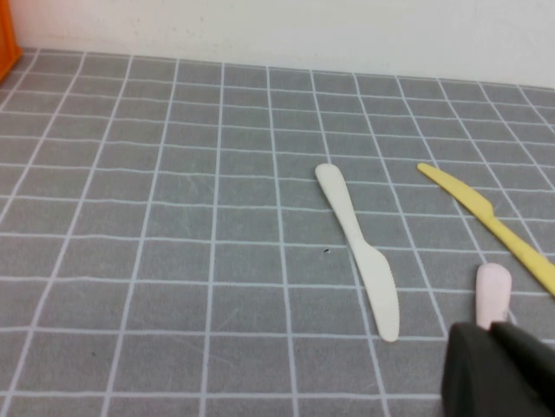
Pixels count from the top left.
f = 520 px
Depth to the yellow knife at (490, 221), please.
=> about 43 cm
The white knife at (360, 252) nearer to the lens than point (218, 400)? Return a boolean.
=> false
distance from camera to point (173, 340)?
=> about 31 cm
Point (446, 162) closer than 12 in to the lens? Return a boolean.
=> false
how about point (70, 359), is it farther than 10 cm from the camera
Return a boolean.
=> true
